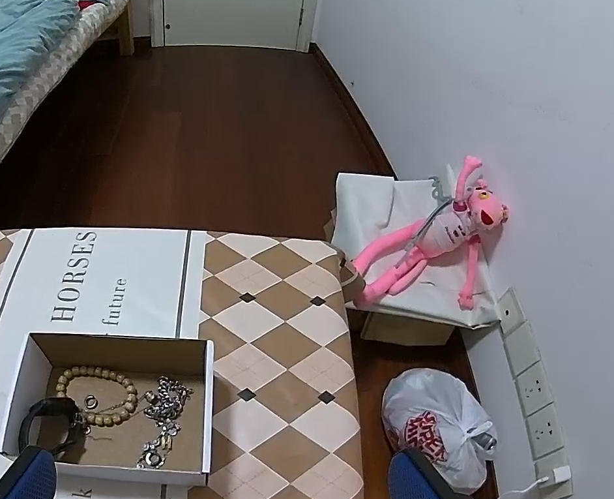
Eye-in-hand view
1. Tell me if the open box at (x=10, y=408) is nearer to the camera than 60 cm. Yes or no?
yes
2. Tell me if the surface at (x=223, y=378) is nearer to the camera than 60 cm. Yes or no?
yes
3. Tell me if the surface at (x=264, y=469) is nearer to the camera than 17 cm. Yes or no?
no
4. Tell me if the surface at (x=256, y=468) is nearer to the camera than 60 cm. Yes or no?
yes
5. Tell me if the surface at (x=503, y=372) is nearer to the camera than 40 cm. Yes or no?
no
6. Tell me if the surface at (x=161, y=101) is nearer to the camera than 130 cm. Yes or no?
no
